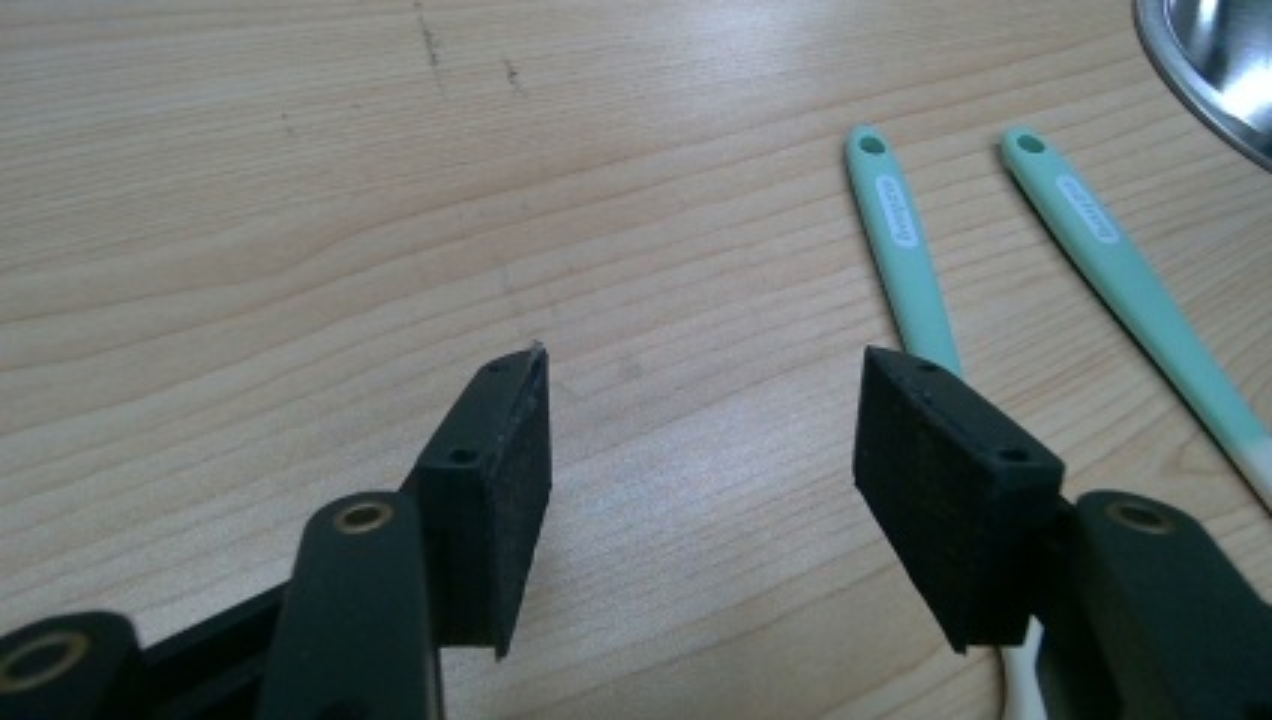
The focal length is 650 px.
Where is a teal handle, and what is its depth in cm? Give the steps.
Pixel: (880, 190)
Opposite edges: (878, 260), (924, 245)
Span in the image = sqrt((924 - 878)^2 + (260 - 245)^2) = 48 px
Real span: about 1.3 cm
Depth = focal length * real span / span in the image = 650 * 1.3 / 48 = 17.6 cm
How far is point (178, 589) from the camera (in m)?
0.121
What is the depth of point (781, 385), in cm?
15.4
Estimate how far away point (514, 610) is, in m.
0.081
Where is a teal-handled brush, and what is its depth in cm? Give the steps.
Pixel: (1078, 220)
Opposite edges: (1129, 327), (1168, 298)
Span in the image = sqrt((1168 - 1129)^2 + (327 - 298)^2) = 49 px
Real span: about 1.3 cm
Depth = focal length * real span / span in the image = 650 * 1.3 / 49 = 17.2 cm
